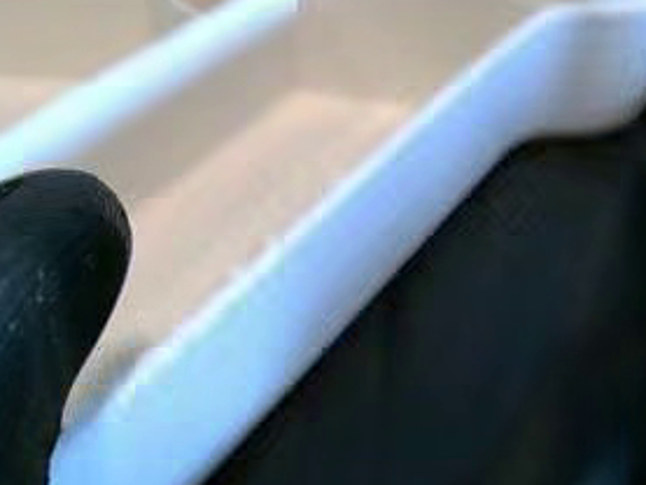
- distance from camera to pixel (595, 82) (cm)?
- I'd say 18.5 centimeters.
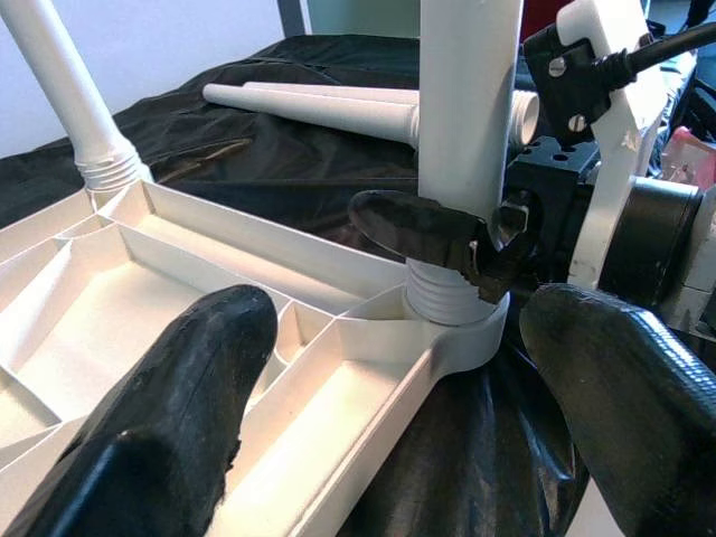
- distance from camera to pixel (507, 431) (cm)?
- I'd say 18.6 centimeters.
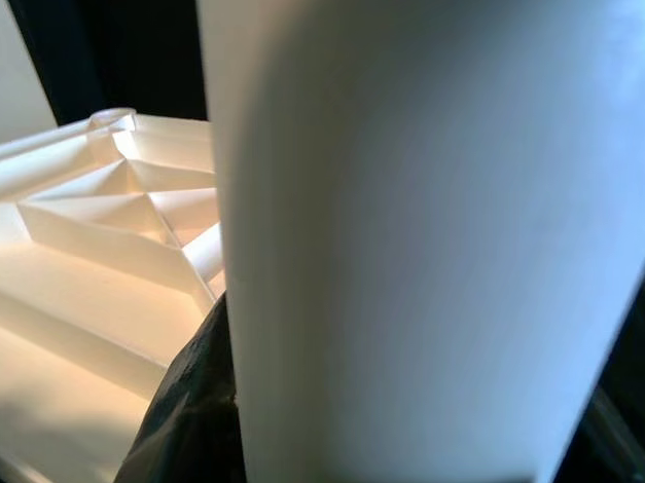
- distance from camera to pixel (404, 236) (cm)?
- I'd say 4.6 centimeters.
